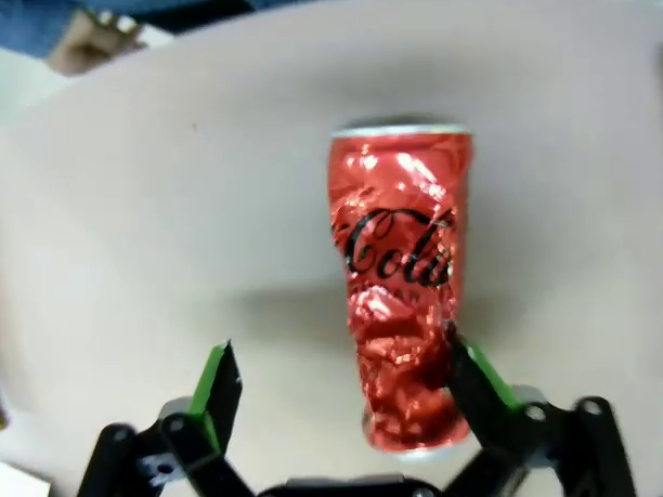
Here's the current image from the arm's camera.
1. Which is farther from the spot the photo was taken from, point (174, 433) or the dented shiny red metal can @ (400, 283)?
the dented shiny red metal can @ (400, 283)
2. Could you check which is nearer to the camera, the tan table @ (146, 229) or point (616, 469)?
point (616, 469)
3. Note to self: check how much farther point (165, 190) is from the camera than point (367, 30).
0.041 m
